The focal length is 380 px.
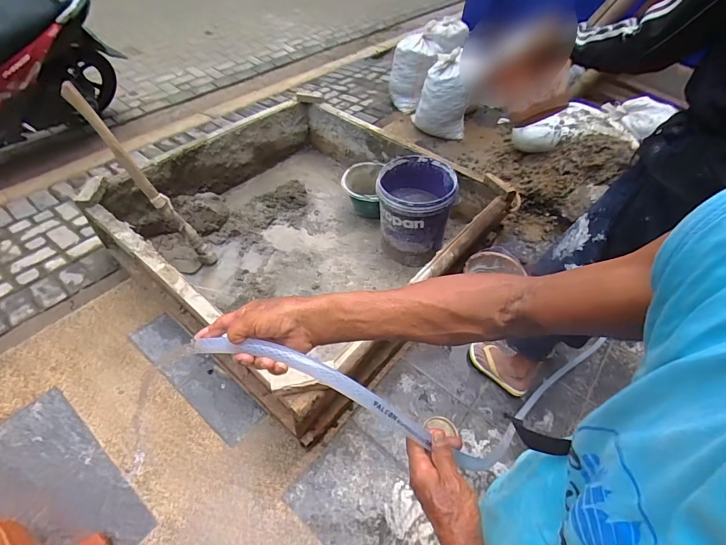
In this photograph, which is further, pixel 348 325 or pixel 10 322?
pixel 10 322

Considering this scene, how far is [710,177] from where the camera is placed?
2.344 ft

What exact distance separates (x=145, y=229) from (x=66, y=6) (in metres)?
1.23

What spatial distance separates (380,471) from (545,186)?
1.50 metres

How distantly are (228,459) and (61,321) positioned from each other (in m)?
0.84

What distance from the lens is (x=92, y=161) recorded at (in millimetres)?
2176

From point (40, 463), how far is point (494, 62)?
9.382 feet

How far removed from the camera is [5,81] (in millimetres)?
1843

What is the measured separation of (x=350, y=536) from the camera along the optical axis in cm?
105.0

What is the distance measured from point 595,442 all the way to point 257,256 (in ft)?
4.97

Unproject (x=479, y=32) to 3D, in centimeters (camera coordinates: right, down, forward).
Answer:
(69.6, -143.5, 227.9)

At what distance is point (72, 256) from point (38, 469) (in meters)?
0.92

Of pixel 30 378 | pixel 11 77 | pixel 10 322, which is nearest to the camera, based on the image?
pixel 30 378

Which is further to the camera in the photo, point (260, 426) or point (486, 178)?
point (486, 178)

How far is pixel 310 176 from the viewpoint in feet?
6.94

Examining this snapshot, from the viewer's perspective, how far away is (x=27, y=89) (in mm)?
1926

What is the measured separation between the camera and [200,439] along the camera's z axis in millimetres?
1190

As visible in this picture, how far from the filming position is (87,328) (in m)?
1.41

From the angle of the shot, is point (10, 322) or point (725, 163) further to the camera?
point (10, 322)

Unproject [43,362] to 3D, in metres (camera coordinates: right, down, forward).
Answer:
(-1.099, 0.309, 1.308)

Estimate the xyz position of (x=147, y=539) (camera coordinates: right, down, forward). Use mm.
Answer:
(-574, 713, 1015)

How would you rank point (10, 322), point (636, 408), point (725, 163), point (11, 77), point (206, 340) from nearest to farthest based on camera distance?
point (636, 408)
point (206, 340)
point (725, 163)
point (10, 322)
point (11, 77)

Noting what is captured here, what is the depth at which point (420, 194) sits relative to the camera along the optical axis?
5.152 ft
